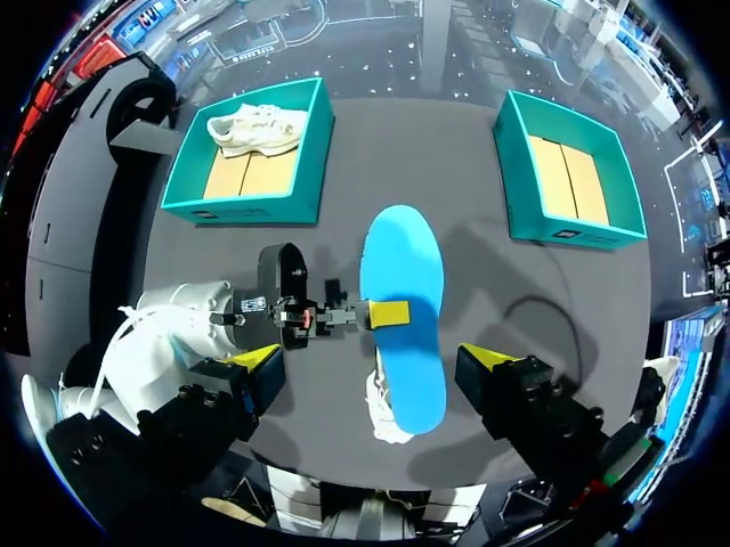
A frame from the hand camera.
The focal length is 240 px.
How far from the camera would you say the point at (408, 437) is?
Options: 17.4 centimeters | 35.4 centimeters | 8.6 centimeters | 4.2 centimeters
35.4 centimeters
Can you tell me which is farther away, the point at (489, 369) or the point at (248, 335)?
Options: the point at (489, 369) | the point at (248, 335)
the point at (248, 335)
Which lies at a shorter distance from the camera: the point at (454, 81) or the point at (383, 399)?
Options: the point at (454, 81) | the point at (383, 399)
the point at (383, 399)
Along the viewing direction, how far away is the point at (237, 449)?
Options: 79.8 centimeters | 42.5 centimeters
42.5 centimeters
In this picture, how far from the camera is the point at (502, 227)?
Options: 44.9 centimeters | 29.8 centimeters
44.9 centimeters
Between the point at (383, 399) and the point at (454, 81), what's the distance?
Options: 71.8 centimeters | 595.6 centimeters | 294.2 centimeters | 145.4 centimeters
71.8 centimeters
